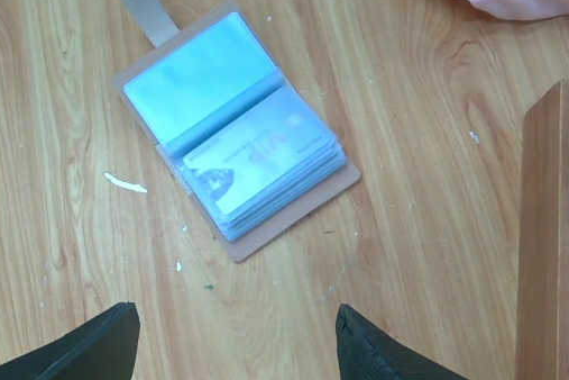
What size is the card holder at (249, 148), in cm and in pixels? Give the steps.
Physical span ≈ 15.7 cm
Edge pixels: (171, 37), (299, 219)
Span in the image = √((299 - 171)² + (219 - 37)²) = 223 px
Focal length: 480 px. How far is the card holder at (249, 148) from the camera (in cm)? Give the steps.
Depth = focal length · physical span / span in the image = 480 · 15.7 / 223 = 33.8 cm
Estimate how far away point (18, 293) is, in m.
0.33
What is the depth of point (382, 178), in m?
0.33
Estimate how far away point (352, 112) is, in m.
0.34
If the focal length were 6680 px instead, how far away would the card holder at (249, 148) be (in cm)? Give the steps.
Depth = focal length · physical span / span in the image = 6680 · 15.7 / 223 = 470.3 cm
